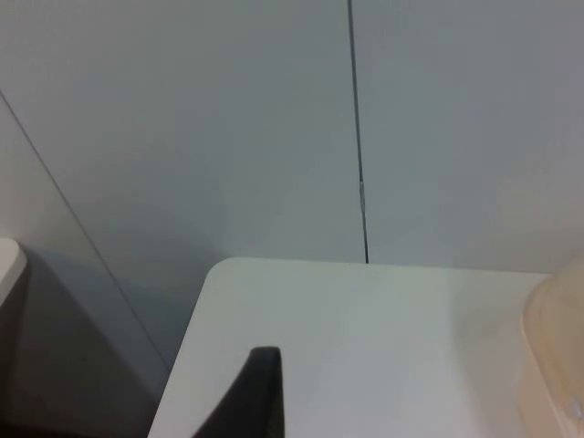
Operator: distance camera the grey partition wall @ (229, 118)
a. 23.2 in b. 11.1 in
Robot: a. 23.2 in
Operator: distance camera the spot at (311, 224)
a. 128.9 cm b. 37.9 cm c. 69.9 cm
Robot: c. 69.9 cm
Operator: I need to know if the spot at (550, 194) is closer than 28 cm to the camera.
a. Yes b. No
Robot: b. No
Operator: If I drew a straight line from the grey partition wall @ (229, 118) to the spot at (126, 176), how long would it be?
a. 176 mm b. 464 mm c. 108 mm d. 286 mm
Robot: a. 176 mm
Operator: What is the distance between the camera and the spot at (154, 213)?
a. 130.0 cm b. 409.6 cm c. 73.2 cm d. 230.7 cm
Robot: c. 73.2 cm
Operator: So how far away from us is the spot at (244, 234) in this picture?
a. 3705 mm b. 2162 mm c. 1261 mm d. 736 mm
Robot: d. 736 mm
